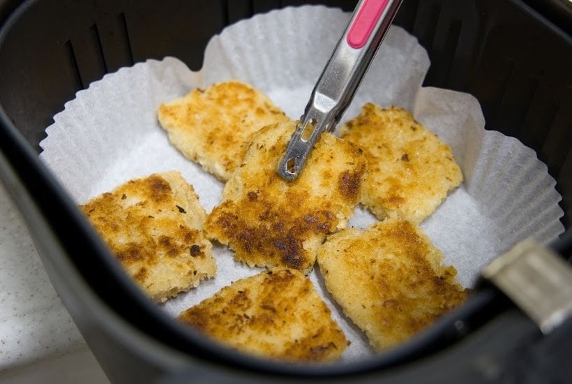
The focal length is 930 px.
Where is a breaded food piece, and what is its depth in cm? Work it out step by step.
Position in the image: (271, 318)
Edge pixels: (181, 313), (343, 334)
Apparent size = √((343 - 181)² + (334 - 313)²) = 163 px
Actual size ≈ 5.6 cm
Depth = focal length × actual size / apparent size = 930 × 5.6 / 163 = 32.0 cm
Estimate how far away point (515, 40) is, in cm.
35.1
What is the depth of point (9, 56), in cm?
33.3
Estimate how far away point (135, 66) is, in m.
0.381
